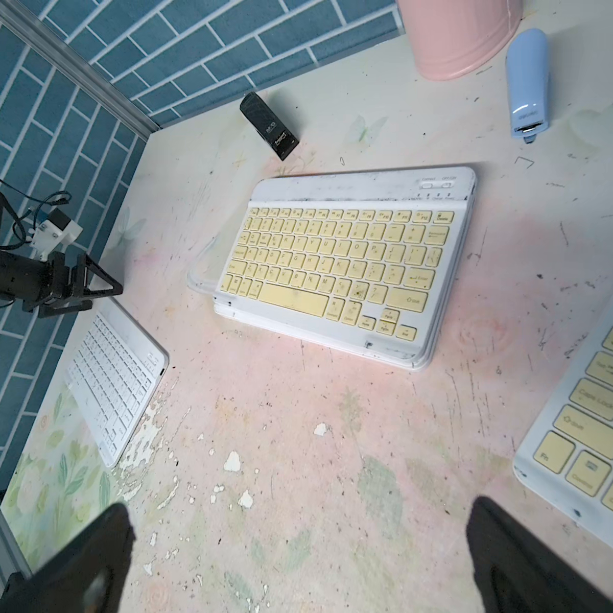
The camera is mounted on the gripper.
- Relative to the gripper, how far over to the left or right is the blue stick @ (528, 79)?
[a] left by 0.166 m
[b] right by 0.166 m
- b
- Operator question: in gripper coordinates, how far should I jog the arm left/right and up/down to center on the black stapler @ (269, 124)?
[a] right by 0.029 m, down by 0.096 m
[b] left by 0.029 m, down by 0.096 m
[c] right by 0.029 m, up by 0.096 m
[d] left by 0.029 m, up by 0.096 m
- d
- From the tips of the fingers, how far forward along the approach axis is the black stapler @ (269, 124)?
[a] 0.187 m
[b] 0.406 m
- b
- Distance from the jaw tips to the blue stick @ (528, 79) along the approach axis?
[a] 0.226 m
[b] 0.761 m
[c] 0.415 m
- a
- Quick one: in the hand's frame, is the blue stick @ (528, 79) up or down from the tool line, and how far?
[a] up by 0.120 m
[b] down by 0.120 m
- a
